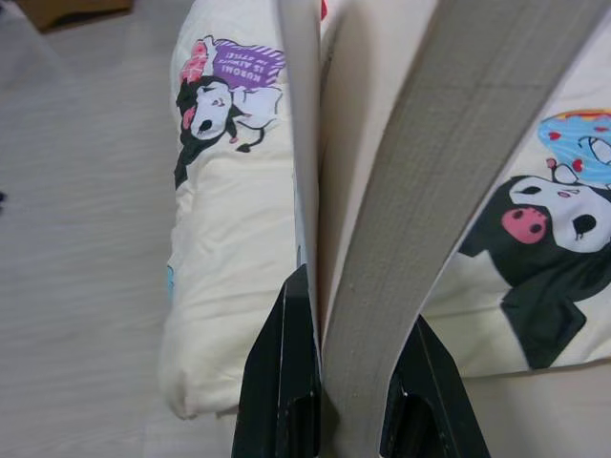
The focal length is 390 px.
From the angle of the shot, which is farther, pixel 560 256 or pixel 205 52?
pixel 205 52

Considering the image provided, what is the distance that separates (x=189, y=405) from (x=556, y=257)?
0.375m

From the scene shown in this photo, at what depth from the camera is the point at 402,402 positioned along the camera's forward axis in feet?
0.214

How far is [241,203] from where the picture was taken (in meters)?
0.449

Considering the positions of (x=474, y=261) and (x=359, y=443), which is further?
(x=474, y=261)

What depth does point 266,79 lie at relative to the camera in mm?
554

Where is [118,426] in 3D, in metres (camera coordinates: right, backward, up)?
(-0.402, -0.841, -0.436)

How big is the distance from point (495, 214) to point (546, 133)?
5.31 inches

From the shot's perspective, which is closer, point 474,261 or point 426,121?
point 426,121

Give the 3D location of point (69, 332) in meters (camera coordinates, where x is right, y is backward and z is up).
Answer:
(-0.588, -0.971, -0.269)

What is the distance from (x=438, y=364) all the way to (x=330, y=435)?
24mm

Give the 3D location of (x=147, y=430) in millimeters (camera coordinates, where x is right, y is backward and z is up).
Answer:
(-335, -827, -437)

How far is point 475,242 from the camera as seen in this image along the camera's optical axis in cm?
36.9

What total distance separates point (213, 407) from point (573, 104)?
0.514 meters

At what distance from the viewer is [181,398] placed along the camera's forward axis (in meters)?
0.388

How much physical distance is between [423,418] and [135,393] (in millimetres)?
959

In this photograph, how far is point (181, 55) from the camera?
684 mm

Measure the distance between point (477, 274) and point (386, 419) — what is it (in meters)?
0.322

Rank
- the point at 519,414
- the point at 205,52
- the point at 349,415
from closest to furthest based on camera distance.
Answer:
the point at 349,415, the point at 519,414, the point at 205,52

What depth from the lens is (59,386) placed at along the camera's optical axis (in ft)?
2.975

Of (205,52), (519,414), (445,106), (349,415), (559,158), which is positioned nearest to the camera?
(445,106)

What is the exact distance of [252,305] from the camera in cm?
38.0

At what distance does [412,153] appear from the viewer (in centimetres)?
5.3
